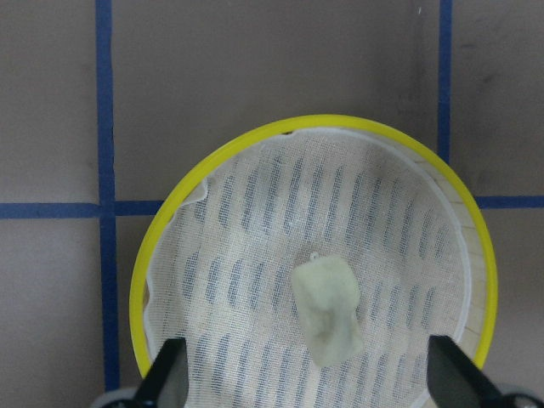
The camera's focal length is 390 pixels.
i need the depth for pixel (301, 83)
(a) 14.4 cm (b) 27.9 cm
(b) 27.9 cm
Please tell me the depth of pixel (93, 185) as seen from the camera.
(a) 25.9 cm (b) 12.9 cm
(a) 25.9 cm
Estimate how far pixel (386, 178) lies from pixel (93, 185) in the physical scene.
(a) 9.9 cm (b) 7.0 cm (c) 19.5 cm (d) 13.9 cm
(c) 19.5 cm
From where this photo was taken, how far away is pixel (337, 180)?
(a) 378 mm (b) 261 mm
(b) 261 mm
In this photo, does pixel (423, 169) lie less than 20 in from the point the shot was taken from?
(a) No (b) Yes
(b) Yes
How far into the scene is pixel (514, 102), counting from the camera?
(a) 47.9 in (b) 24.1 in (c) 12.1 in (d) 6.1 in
(c) 12.1 in
